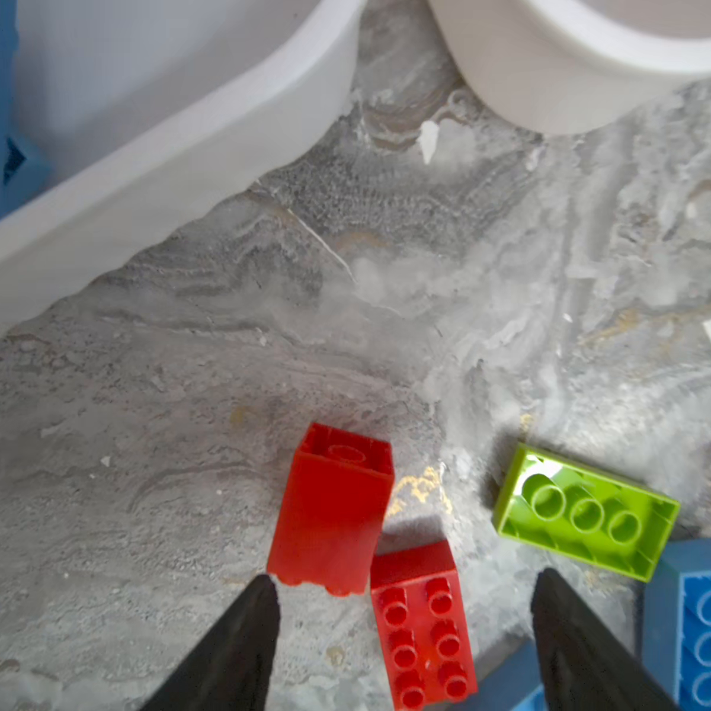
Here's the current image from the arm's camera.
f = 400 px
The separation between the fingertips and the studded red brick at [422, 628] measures 0.06 metres.
